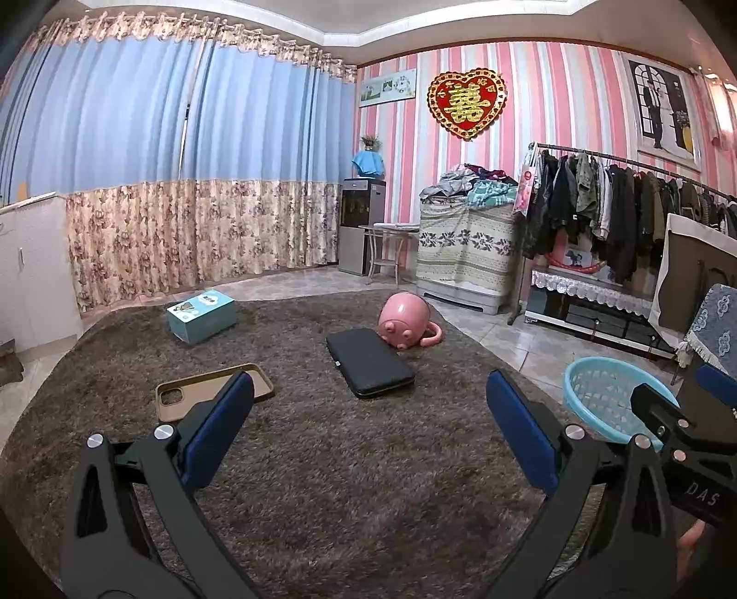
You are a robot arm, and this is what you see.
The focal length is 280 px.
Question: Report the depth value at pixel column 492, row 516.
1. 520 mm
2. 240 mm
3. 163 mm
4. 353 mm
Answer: 3. 163 mm

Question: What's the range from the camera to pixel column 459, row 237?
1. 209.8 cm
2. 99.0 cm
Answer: 1. 209.8 cm

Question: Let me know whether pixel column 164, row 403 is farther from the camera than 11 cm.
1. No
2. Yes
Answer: 2. Yes

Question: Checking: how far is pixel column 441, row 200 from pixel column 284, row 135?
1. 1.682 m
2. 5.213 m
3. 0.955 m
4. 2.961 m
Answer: 1. 1.682 m

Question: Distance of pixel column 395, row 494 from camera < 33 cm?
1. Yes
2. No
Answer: 1. Yes

